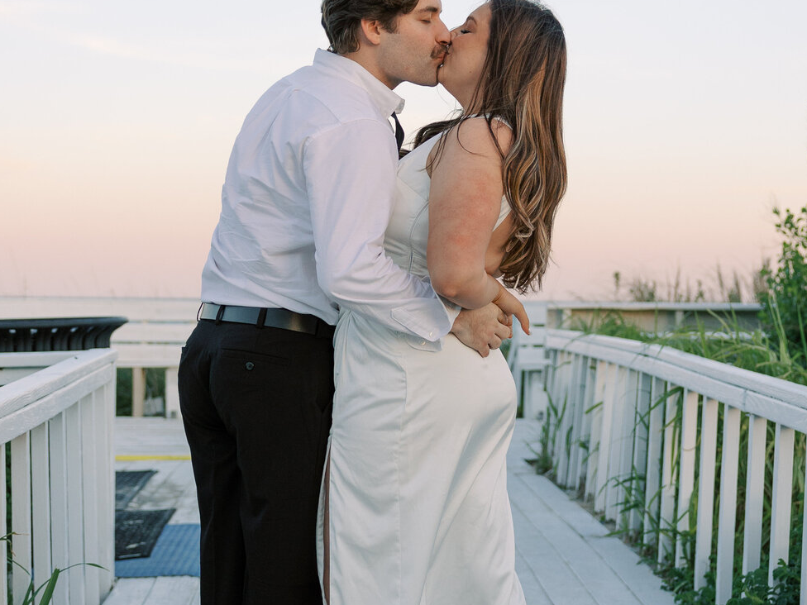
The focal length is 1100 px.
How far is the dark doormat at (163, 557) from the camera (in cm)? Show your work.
Edge pixels: (115, 561), (199, 560)
Real size: about 33.1 cm
Apparent size = sqrt((199 - 115)^2 + (561 - 560)^2) = 84 px
Depth = focal length * real size / apparent size = 1100 * 33.1 / 84 = 433.5 cm
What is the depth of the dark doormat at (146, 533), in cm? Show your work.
Edge pixels: (115, 514), (172, 514)
Real size: about 25.3 cm
Apparent size = 172 - 115 = 57 px
Depth = focal length * real size / apparent size = 1100 * 25.3 / 57 = 488.2 cm
